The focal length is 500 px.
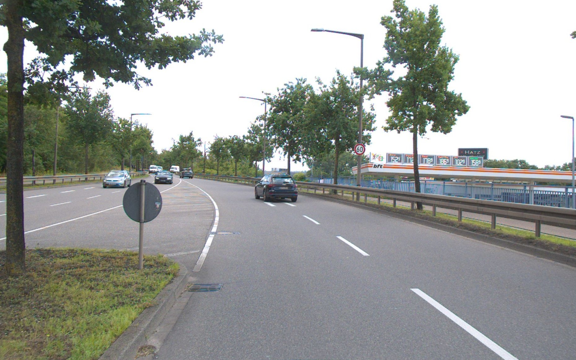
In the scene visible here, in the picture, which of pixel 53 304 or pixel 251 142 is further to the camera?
pixel 251 142

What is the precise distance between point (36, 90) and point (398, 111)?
15.1m

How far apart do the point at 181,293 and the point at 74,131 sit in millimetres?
49759

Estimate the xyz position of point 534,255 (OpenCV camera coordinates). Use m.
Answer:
(4.76, 1.40, 9.62)

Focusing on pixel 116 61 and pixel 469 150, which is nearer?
pixel 116 61

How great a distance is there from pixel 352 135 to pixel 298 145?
36.7 feet

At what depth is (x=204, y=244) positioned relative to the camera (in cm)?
1172

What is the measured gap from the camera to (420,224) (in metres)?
15.7

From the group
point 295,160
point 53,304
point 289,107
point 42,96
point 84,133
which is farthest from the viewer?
point 84,133

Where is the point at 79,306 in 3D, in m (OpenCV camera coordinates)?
(-2.34, 1.35, 5.64)

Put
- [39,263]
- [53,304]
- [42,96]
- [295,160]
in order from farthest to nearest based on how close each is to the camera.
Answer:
[295,160] > [39,263] > [42,96] > [53,304]

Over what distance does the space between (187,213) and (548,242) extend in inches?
534

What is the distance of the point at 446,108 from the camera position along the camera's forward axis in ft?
62.0

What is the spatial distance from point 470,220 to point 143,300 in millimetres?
12635

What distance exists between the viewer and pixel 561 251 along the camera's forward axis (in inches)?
365

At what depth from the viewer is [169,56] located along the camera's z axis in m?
8.41

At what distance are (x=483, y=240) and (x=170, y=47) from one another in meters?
8.34

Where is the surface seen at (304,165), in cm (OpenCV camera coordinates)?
(135, -111, 4073)

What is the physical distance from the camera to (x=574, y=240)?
11141 mm

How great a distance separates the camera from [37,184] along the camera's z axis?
148 ft

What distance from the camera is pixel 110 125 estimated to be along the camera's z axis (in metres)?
52.9

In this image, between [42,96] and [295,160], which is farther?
[295,160]

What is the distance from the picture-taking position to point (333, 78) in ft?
103
